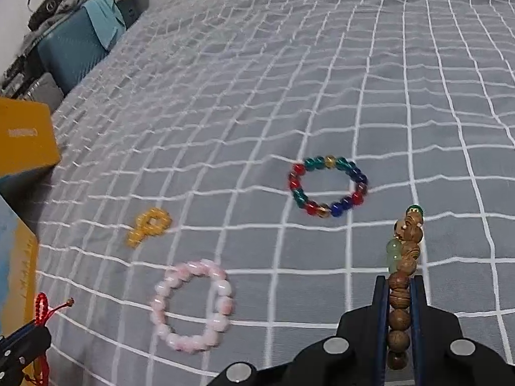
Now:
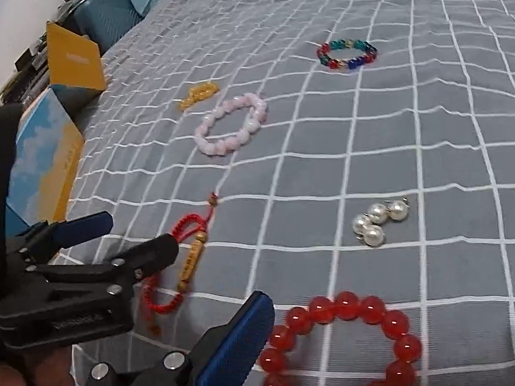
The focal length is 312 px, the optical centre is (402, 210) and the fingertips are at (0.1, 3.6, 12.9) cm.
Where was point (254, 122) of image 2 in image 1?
[220, 317]
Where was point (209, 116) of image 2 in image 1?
[165, 283]
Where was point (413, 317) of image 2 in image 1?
out of view
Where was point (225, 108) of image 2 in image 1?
[181, 276]
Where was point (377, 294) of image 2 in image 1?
out of view
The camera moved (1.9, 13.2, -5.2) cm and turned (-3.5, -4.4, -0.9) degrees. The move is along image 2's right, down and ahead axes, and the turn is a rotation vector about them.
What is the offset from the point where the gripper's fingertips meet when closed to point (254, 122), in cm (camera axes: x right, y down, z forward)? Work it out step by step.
Same point in image 1: (220, 317)
Lens distortion: too large to triangulate
Depth by eye ≈ 23.1 cm
Right of the camera ≈ -12.3 cm
Down from the camera ≈ -7.3 cm
From the fingertips = (right, down, depth) − fingertips = (-12.3, -7.3, 23.1) − (0.1, 3.6, 12.9) = (-12.4, -10.9, 10.2) cm
If I closed now, would that point be between the fingertips? no
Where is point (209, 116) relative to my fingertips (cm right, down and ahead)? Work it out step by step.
Same point in image 1: (165, 283)
Lens distortion: too large to triangulate
Depth by eye ≈ 24.6 cm
Right of the camera ≈ -18.4 cm
Down from the camera ≈ -8.9 cm
From the fingertips = (right, down, depth) − fingertips = (-18.4, -8.9, 24.6) − (0.1, 3.6, 12.9) = (-18.5, -12.5, 11.7) cm
If I closed now, would that point be between the fingertips? no
